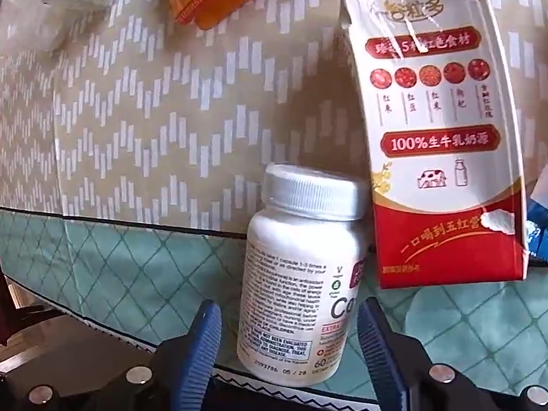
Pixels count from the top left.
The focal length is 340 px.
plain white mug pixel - not in view
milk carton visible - true
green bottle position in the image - no green bottle visible
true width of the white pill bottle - 41 mm
